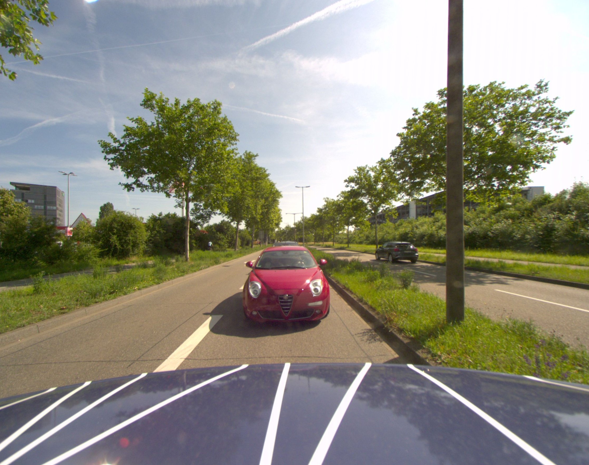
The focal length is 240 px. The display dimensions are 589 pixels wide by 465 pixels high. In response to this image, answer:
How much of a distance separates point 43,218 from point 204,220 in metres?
17.4

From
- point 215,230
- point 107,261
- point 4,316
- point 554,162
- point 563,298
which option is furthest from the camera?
point 215,230

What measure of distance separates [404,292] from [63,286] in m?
11.7

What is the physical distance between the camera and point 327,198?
6140 cm

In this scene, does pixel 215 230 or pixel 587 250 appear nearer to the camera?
pixel 587 250

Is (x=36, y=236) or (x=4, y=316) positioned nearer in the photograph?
(x=4, y=316)

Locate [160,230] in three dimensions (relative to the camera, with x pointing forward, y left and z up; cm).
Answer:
(2361, 1348, 19)

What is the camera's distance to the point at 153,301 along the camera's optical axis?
6983 mm

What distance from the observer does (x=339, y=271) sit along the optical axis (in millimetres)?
9763

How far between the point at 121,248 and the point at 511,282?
23780 mm

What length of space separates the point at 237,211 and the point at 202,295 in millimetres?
20055

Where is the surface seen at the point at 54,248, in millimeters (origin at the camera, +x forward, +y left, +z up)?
(14508, 15045, -1002)

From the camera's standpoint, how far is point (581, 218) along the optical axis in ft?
66.3

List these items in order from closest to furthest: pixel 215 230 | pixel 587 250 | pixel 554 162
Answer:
1. pixel 554 162
2. pixel 587 250
3. pixel 215 230

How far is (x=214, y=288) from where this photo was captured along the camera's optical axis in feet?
28.4

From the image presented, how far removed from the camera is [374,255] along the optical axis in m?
25.6

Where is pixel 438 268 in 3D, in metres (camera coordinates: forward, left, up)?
(14.22, -8.45, -2.15)

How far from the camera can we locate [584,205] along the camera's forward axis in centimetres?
2084

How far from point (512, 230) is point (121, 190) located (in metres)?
34.0

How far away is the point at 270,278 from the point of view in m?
4.91

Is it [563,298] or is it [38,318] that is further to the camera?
[563,298]

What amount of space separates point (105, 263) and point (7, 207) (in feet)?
29.4

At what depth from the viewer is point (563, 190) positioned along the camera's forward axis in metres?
26.5
